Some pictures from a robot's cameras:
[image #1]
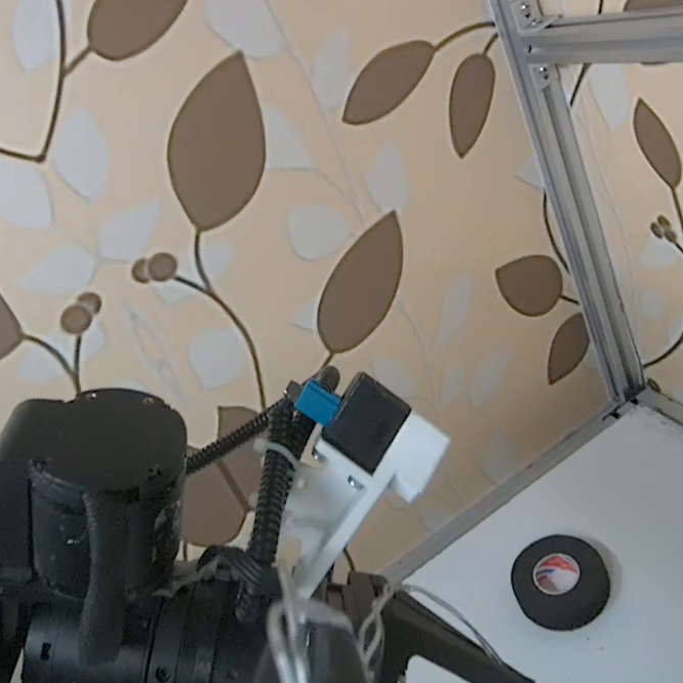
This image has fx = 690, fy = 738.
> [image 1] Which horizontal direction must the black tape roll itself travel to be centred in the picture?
left
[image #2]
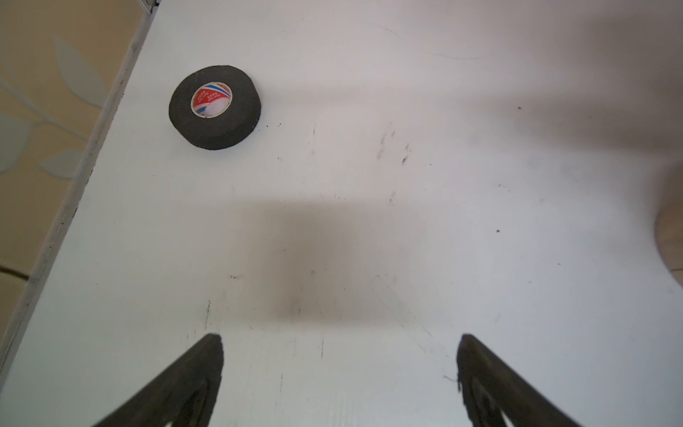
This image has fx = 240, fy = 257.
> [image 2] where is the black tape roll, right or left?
left
